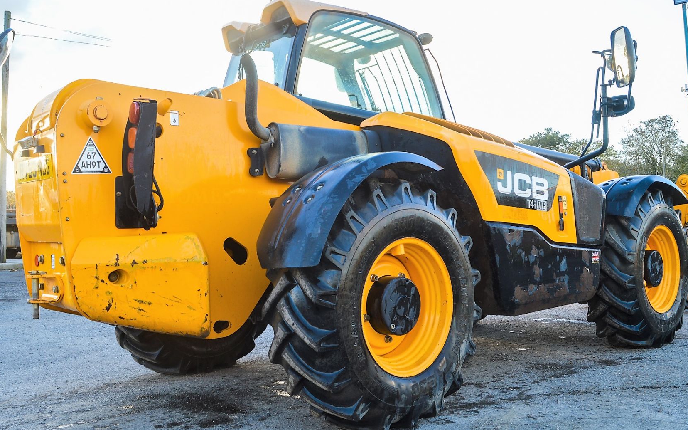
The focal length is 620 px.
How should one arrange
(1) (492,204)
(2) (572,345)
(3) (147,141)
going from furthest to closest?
(2) (572,345) > (1) (492,204) > (3) (147,141)

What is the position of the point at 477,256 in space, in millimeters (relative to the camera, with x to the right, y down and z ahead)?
(836, 261, 3881)

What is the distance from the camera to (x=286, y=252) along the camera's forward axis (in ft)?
9.26

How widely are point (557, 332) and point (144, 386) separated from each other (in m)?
3.93

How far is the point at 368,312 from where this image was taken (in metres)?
3.12

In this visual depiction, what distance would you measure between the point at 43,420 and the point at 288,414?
4.41 ft

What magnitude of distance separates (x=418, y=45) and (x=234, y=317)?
99.3 inches

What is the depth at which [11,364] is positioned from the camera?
5.03 metres

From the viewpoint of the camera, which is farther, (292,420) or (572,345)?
(572,345)

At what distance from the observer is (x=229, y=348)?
14.1 ft

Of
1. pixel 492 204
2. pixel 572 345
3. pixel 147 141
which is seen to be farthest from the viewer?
pixel 572 345

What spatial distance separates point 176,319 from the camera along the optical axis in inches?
116

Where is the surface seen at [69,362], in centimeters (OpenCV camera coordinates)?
(-224, 120, 506)

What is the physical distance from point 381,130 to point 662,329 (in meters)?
3.03

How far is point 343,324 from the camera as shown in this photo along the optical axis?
2811 mm

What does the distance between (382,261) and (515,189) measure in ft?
3.99

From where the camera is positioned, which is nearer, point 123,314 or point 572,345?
point 123,314

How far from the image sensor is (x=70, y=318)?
7556 millimetres

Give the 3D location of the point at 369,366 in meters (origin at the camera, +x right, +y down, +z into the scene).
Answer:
(0.12, 0.70, 2.88)

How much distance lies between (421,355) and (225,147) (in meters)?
1.51

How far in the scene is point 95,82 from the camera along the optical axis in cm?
296

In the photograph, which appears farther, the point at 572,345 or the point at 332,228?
the point at 572,345

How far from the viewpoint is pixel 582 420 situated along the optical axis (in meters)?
3.15
